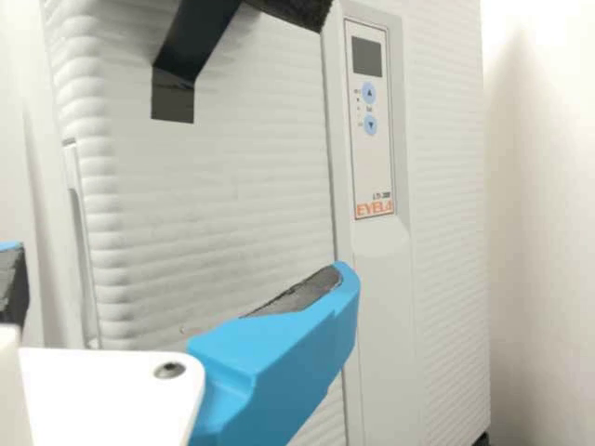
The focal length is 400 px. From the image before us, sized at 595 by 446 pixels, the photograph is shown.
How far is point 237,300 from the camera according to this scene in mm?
185

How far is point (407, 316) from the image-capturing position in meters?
0.27

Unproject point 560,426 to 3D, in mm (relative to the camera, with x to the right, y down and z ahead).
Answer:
(222, 176, 352)

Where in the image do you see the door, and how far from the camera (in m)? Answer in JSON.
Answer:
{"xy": [224, 195], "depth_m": 0.180}

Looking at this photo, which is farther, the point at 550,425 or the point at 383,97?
the point at 550,425

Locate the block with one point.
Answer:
(297,12)

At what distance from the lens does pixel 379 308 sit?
0.25m

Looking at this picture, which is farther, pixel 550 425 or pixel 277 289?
pixel 550 425

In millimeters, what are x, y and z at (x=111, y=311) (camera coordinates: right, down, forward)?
(-74, 35, 160)

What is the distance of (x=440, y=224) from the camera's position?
284 millimetres

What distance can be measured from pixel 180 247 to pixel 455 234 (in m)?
0.21

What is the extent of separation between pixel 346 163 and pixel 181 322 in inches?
4.68

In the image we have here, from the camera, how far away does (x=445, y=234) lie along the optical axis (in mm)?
289

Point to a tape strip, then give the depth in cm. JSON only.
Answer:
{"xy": [174, 98], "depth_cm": 16.5}

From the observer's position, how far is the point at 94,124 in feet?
0.50

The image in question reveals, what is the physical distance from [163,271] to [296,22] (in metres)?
0.11

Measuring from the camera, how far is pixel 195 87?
17.0 cm

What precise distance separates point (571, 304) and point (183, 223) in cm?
32.3

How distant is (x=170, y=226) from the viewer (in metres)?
0.17

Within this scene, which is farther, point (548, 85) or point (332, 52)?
point (548, 85)
